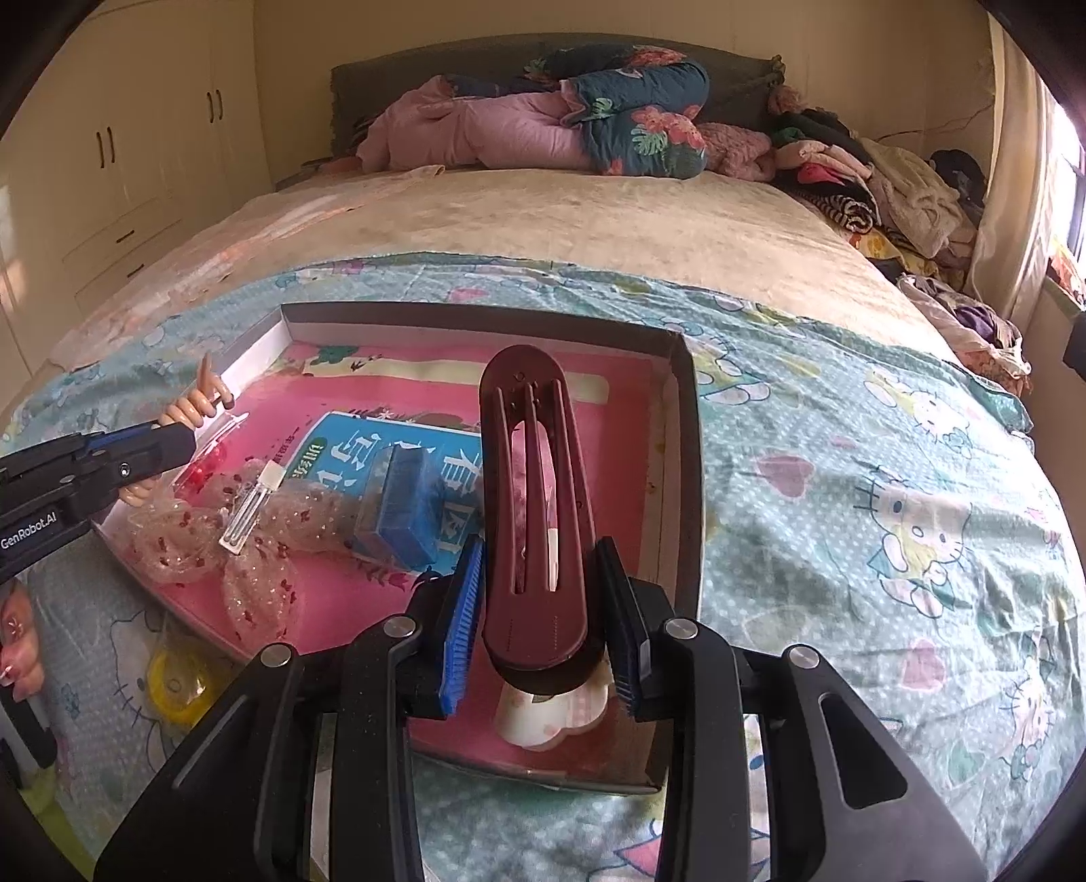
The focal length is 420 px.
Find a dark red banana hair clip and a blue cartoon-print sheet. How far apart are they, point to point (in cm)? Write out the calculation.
Dark red banana hair clip: pixel (541, 632), depth ≈ 8.5 cm
Blue cartoon-print sheet: pixel (884, 519), depth ≈ 16.8 cm
Gap across the image ≈ 18.8 cm
Depth gap = 16.8 - 8.5 = 8.3 cm
Total distance = sqrt(gap across the image^2 + depth gap^2) = sqrt(18.8^2 + 8.3^2) = 20.6 cm
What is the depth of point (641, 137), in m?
0.816
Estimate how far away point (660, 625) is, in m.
0.077
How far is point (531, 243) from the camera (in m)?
0.442
